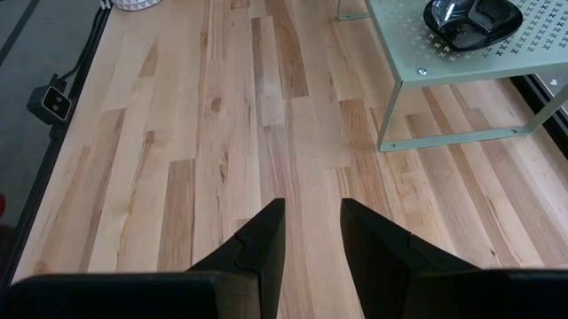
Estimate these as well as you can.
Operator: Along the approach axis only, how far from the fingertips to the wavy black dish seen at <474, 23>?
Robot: Around 22.3 centimetres.
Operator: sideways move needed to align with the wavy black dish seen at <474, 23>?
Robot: 17.5 centimetres to the right.
